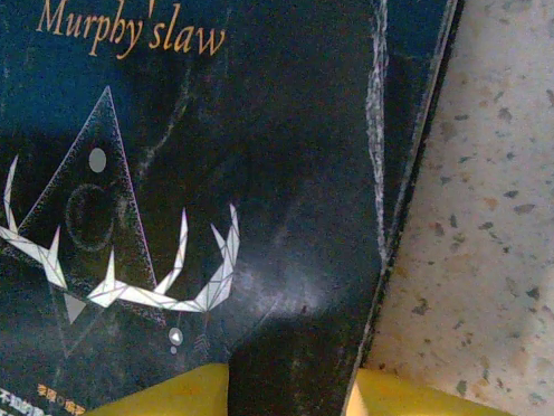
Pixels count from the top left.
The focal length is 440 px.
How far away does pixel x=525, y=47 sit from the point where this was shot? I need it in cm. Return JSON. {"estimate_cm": 7.7}
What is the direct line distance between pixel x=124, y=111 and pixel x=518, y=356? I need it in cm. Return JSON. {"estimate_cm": 9.4}
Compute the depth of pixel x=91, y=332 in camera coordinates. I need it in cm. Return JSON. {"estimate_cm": 10.5}
